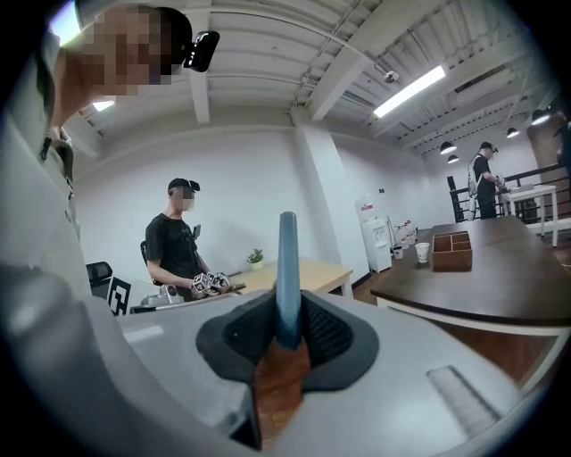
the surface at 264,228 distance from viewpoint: 1.6 metres
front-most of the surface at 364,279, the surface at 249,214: The surface at 249,214
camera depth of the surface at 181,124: 1.2 metres
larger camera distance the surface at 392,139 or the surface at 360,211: The surface at 392,139
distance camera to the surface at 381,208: 2.3 metres
